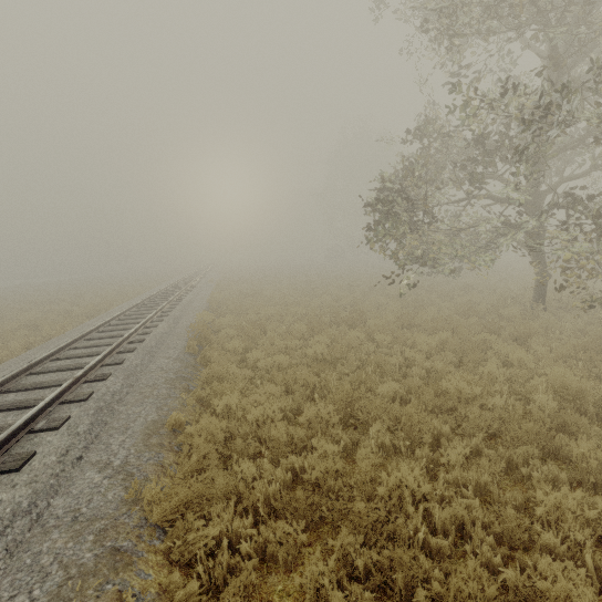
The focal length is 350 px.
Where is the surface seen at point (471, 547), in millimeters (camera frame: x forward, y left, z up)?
(3478, -1766, -2543)

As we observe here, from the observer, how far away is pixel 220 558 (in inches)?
135

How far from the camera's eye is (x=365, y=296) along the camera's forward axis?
1917 cm

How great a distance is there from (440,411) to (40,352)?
37.0 feet

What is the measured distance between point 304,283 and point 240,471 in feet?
75.0

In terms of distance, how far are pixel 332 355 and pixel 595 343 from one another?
269 inches

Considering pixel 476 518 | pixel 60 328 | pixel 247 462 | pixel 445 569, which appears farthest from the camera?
pixel 60 328

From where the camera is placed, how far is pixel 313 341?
10.3 metres

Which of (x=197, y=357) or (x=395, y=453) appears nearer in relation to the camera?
(x=395, y=453)

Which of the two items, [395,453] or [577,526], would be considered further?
[395,453]

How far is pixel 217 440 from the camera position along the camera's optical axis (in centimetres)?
543

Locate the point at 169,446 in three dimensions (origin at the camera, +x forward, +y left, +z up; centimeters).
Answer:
(540, 201, -225)

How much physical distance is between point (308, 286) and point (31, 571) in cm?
2298

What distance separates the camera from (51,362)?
929 centimetres

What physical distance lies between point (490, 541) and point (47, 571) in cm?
426

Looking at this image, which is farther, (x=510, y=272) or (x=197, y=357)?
(x=510, y=272)

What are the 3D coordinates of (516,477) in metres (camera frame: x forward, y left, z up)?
(4.61, -2.93, -2.41)

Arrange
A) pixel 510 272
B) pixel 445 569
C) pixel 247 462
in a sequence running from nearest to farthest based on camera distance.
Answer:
1. pixel 445 569
2. pixel 247 462
3. pixel 510 272

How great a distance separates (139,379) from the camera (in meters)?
8.05

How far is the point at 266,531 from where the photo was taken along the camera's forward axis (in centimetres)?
372

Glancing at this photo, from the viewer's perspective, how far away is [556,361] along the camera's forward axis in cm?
834

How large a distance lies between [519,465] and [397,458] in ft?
5.30
